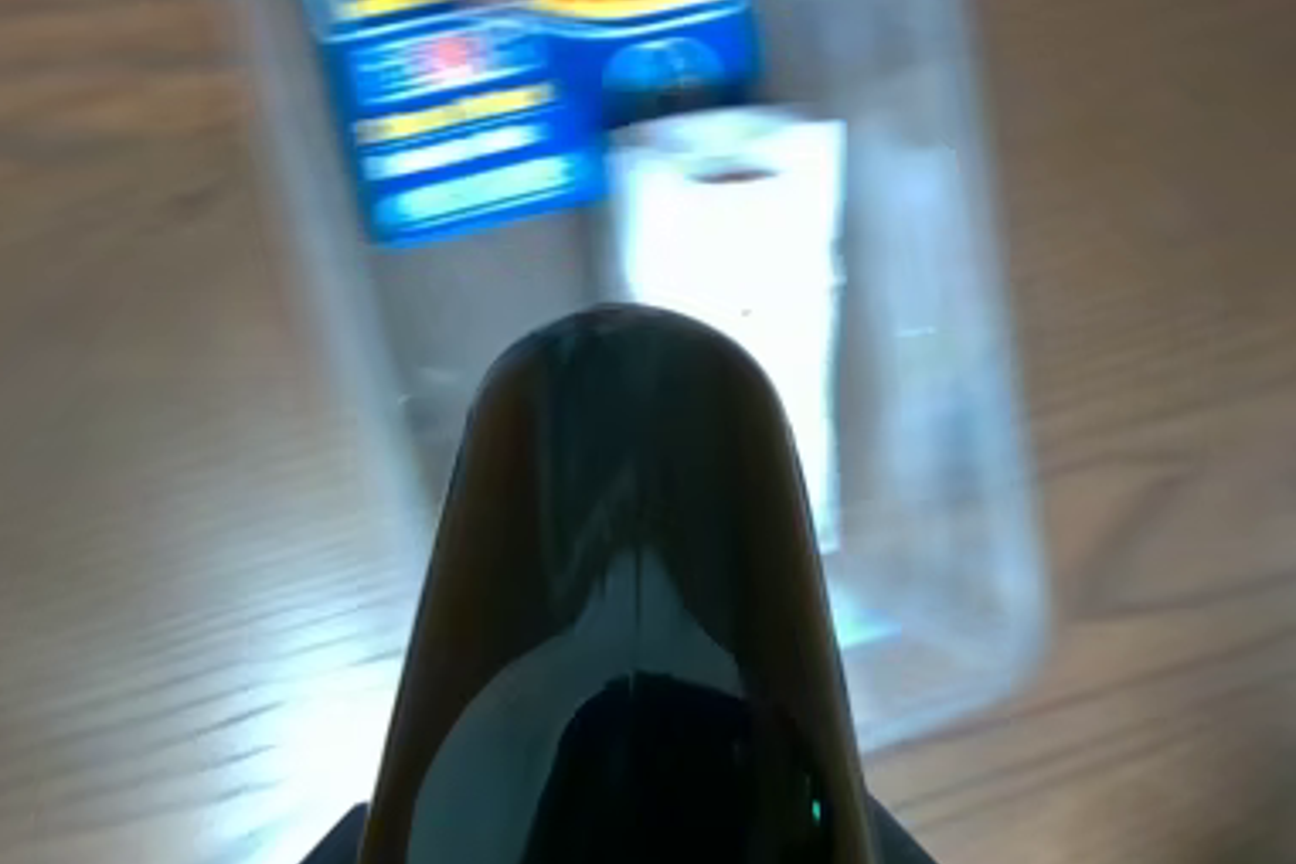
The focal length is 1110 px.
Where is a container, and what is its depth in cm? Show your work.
Location: (865, 379)
Edges: (318, 328), (992, 237)
Size in the image = sqrt((992 - 318)^2 + (328 - 237)^2) = 680 px
Physical size: about 20.0 cm
Distance from the camera = focal length * physical size / size in the image = 1110 * 20.0 / 680 = 32.6 cm
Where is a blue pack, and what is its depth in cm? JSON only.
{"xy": [481, 90], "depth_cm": 26.3}
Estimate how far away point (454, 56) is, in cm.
26.0
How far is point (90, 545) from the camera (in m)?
0.294
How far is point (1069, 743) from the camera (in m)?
0.373
